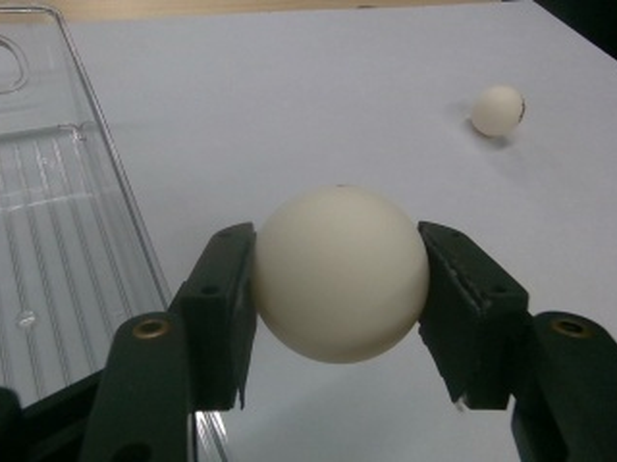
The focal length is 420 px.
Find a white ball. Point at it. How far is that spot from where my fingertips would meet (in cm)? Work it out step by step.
Where the fingertips would meet: pixel (331, 258), depth: about 11.4 cm
White ball: pixel (498, 110), depth: about 32.1 cm
Ahead = object depth - fingertip depth = 32.1 - 11.4 = 20.7 cm
Right of the fingertips: about 14.7 cm
Down from the fingertips: about -10.1 cm
Straight-line distance = sqrt(ahead^2 + right^2 + down^2) = sqrt(20.7^2 + 14.7^2 + (-10.1)^2) = 27.3 cm
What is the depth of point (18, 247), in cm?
20.4
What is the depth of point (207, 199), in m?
0.246
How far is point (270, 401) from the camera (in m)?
0.186
